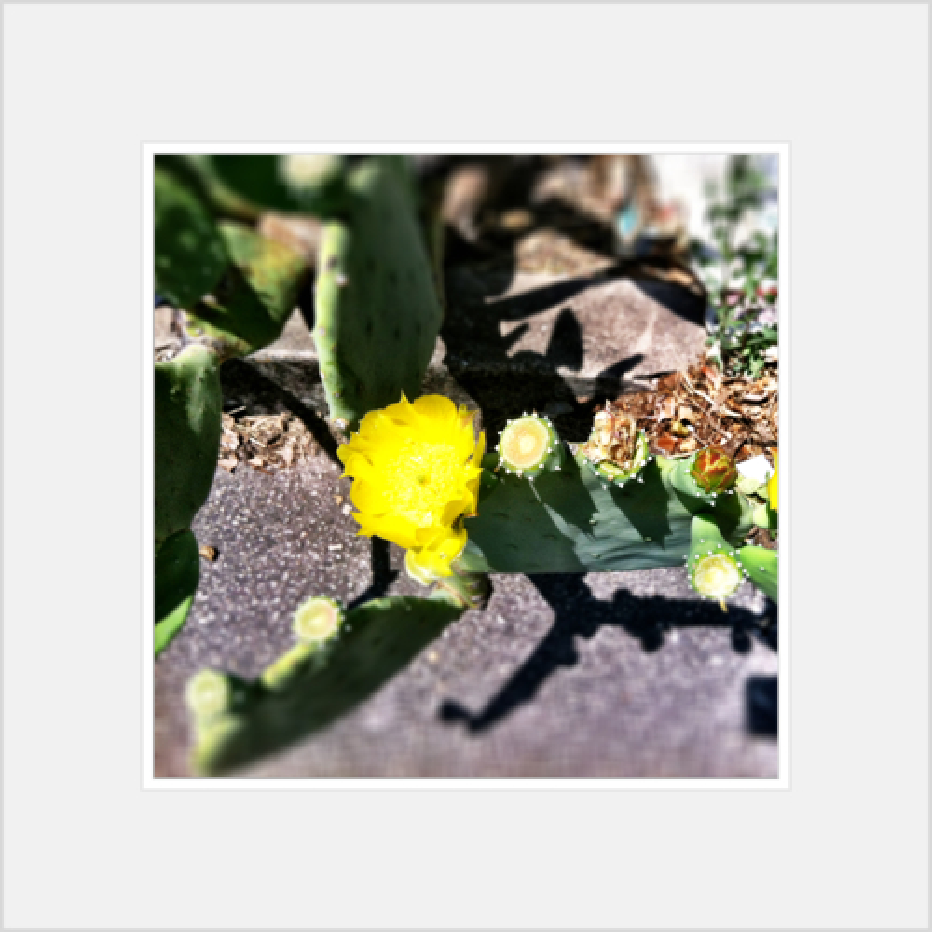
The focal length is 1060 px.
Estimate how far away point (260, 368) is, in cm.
75.3
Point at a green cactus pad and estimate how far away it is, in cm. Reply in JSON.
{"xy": [586, 520], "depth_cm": 67.1}
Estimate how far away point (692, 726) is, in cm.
66.1
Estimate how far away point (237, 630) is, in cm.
69.6
